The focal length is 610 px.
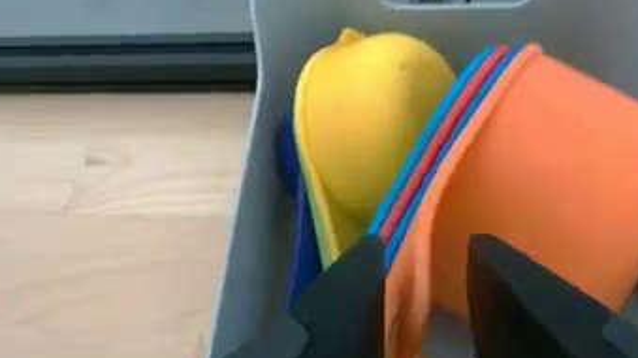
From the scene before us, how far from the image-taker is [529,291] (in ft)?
0.260

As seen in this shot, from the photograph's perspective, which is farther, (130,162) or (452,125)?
(130,162)

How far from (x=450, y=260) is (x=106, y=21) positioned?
1.636 metres

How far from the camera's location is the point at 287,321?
73 mm

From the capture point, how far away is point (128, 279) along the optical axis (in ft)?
0.788

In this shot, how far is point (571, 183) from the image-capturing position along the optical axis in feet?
0.478

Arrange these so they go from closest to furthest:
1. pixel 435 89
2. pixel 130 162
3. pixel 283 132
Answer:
1. pixel 435 89
2. pixel 283 132
3. pixel 130 162

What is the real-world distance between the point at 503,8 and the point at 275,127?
0.301 ft

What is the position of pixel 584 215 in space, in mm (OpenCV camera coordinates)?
(65, 9, 145)

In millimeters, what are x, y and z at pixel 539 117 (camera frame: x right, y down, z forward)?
(55, -15, 149)

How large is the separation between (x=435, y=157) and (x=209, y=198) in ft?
0.412

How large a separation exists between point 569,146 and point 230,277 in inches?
3.86

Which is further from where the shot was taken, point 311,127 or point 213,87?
point 213,87

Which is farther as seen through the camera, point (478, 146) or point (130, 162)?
point (130, 162)

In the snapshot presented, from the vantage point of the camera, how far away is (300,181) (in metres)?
0.202

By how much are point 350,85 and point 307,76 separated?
0.060ft

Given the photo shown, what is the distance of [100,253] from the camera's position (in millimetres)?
248

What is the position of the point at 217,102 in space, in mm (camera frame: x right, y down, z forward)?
(-46, -35, 282)

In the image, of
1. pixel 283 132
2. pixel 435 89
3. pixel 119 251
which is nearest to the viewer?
pixel 435 89

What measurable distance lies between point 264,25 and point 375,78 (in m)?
0.046

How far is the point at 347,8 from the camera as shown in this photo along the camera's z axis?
219 mm

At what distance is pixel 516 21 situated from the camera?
215 millimetres

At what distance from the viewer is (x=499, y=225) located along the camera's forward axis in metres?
0.150
